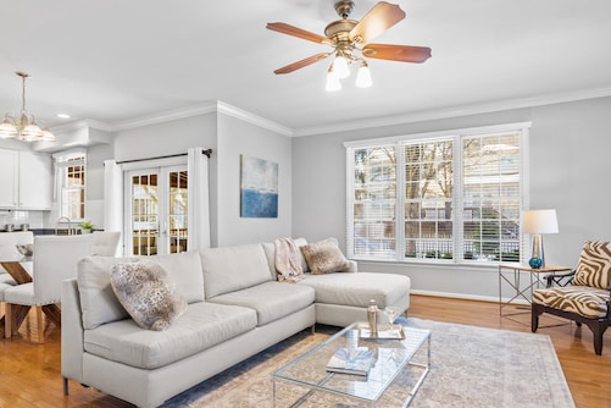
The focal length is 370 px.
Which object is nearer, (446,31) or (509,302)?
(446,31)

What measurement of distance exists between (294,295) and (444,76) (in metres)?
2.82

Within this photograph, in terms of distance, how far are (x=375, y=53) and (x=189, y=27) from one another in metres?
1.53

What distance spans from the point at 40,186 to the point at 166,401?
20.6ft

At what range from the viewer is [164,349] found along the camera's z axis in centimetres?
209

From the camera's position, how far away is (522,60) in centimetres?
362

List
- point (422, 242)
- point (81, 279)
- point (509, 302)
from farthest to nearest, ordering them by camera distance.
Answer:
point (422, 242) → point (509, 302) → point (81, 279)

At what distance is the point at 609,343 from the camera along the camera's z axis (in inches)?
126

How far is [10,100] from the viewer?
197 inches

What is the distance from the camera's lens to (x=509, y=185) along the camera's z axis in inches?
191

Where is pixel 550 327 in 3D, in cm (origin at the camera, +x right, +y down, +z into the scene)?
(256, 129, 369)

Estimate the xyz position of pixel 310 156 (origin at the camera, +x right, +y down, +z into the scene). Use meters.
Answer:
(0.10, -0.79, 6.41)

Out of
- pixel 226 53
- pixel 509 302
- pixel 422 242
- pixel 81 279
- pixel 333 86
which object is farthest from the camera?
pixel 422 242

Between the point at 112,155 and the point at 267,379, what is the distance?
196 inches

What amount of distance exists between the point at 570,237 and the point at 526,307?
1.02 m

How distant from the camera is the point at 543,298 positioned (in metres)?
3.41

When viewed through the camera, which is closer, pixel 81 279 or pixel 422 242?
pixel 81 279

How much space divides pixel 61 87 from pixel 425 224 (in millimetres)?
4948

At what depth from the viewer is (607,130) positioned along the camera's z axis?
169 inches

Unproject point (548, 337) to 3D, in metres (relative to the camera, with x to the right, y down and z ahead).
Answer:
(2.31, 1.27, 3.36)

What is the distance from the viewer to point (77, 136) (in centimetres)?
616

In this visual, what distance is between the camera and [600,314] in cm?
297

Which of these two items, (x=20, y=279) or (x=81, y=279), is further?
(x=20, y=279)
